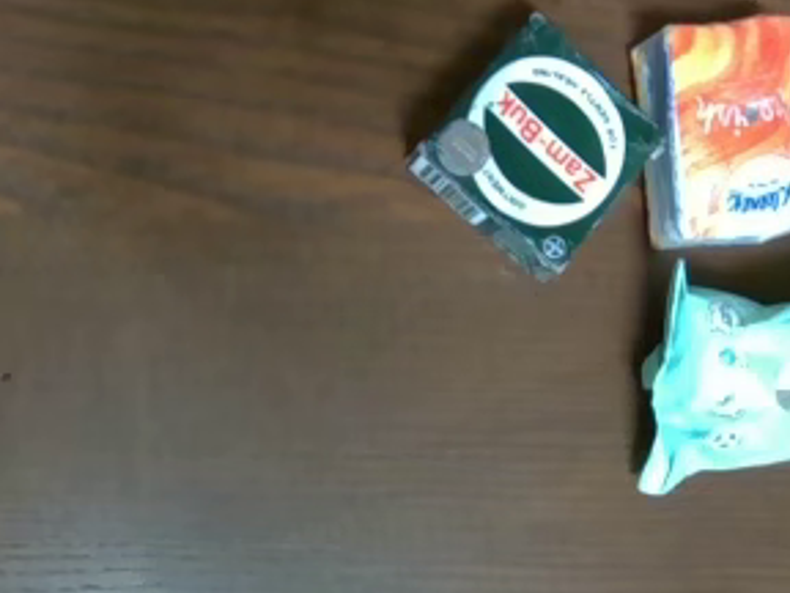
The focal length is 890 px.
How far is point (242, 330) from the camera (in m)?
0.308
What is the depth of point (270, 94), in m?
0.305
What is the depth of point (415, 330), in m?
0.318
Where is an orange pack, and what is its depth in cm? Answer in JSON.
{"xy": [714, 72], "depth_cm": 29.7}
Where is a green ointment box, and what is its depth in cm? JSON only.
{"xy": [544, 144], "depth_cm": 29.5}
